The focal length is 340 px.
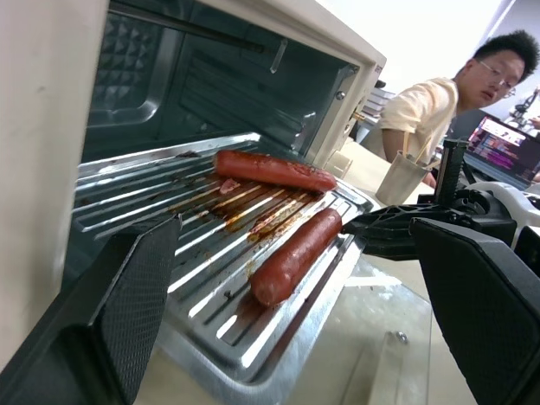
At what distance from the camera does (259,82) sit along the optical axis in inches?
13.72

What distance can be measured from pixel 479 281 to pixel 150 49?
358 millimetres

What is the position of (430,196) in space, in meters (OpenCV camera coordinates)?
(0.125, -0.005, 0.265)

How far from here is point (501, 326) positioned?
0.210 feet

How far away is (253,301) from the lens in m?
0.177

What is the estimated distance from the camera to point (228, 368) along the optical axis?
0.136 m

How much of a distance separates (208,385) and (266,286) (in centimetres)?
5.7

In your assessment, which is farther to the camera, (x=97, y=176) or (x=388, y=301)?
(x=388, y=301)

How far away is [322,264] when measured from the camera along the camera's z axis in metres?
0.216

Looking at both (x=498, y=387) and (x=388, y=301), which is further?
(x=388, y=301)

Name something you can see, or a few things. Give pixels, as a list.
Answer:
- person [446, 100]

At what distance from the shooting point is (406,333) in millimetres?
301

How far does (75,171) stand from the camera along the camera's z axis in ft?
0.304

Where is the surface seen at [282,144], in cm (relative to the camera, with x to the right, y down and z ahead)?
(1.3, -6.3, 36.8)

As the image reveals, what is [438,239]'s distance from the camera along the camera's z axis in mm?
87

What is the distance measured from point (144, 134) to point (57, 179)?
30.8 centimetres

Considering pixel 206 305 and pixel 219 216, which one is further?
pixel 219 216

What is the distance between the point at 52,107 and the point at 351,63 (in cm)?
27.1
